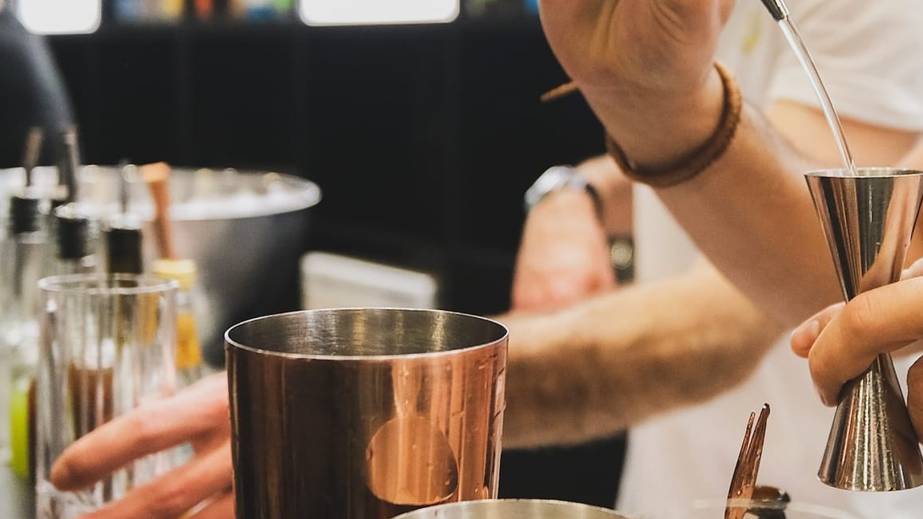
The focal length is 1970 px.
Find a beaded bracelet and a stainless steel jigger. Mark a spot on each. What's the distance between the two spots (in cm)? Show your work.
Beaded bracelet: pixel (696, 154), depth ≈ 90.5 cm
Stainless steel jigger: pixel (861, 267), depth ≈ 65.2 cm
Gap across the image ≈ 7.0 cm
Depth gap = 90.5 − 65.2 = 25.3 cm
Total distance = √(gap across the image² + depth gap²) = √(7.0² + 25.3²) = 26.3 cm
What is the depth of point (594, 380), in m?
1.05
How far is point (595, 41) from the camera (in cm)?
84.3
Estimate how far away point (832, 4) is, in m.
1.13
